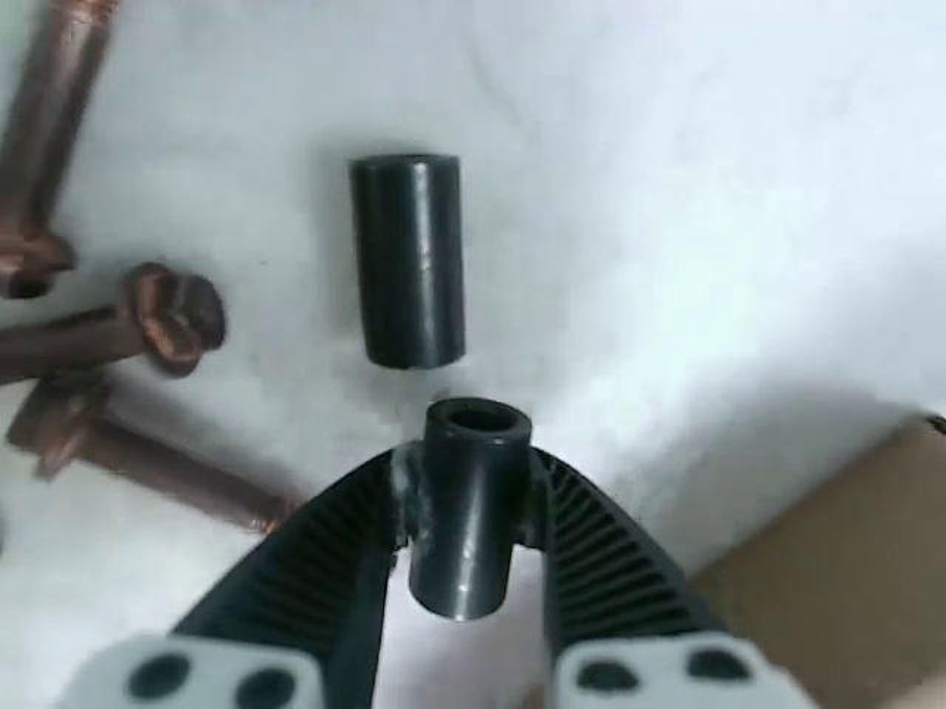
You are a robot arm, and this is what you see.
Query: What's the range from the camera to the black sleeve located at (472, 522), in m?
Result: Around 0.114 m
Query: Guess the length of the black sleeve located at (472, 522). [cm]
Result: Around 4.0 cm
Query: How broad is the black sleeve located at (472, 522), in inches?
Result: Around 0.9 in
